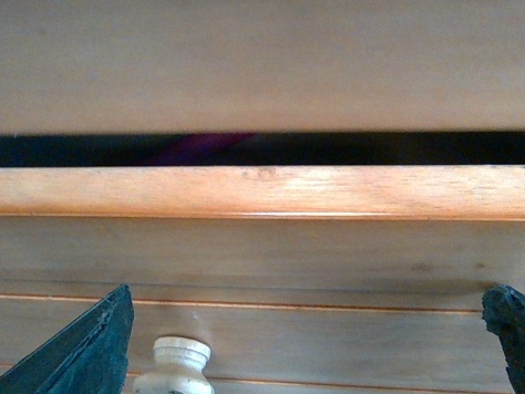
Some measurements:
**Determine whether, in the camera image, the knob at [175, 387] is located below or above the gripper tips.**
below

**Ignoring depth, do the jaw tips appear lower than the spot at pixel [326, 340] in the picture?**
no

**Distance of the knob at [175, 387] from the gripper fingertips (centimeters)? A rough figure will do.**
5

